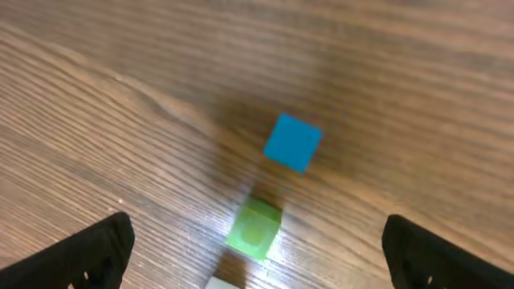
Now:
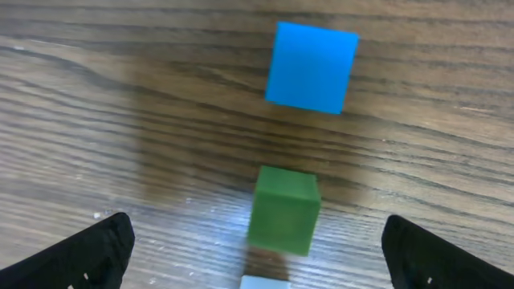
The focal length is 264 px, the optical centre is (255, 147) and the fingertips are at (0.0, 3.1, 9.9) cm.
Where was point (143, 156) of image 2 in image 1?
[170, 168]
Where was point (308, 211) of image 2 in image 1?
[271, 230]
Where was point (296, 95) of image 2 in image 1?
[281, 156]
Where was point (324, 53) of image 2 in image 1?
[302, 137]
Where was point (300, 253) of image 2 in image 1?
[259, 259]
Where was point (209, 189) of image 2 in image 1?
[208, 203]
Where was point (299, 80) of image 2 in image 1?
[284, 148]
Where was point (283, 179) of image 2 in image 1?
[261, 207]
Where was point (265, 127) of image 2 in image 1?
[258, 171]
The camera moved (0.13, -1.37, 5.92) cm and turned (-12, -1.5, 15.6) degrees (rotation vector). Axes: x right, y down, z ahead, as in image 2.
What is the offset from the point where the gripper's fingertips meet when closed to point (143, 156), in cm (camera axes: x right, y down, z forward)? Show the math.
Match in image 1: (170, 168)
Lens distortion: small
Corrected for the turn = (170, 168) rotated by (12, 1.5, -15.6) degrees = (179, 134)
Disparity in x = 179 - 143 = 36 px
Pixels from centre = 179 - 255 = -76 px
Depth = (focal length · move right - pixels from centre · move ahead) / disparity = (264 · 0.13 - (-76) · 5.92) / 36 = (34.32 - (-449.92)) / 36 = 484.24 / 36 = 13.5 cm
Right of the camera = (x - centre x) · depth / focal length = (143 - 255) · 13.5 / 264 = -5.7 cm
Down from the camera = (y - centre y) · depth / focal length = (156 - 147) · 13.5 / 264 = 0.5 cm
Offset = (right, down, depth) - fingertips = (-5.7, 0.5, 13.5) - (0.0, 3.1, 9.9) = (-5.7, -2.6, 3.6) cm
Between the fingers? no
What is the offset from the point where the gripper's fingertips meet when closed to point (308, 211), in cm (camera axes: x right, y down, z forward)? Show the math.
Match in image 1: (271, 230)
Lens distortion: small
Corrected for the turn = (271, 230) rotated by (12, 1.5, -15.6) degrees = (291, 165)
Disparity in y = 165 - 211 = -46 px
Pixels from centre = 165 - 147 = 18 px
Depth = (focal length · move down - pixels from centre · move ahead) / disparity = (264 · (-1.37) - 18 · 5.92) / (-46) = (-361.68 - 106.56) / (-46) = -468.24 / (-46) = 10.2 cm
Right of the camera = (x - centre x) · depth / focal length = (308 - 255) · 10.2 / 264 = 2.0 cm
Down from the camera = (y - centre y) · depth / focal length = (211 - 147) · 10.2 / 264 = 2.5 cm
Offset = (right, down, depth) - fingertips = (2.0, 2.5, 10.2) - (0.0, 3.1, 9.9) = (2.0, -0.6, 0.3) cm
Between the fingers? maybe
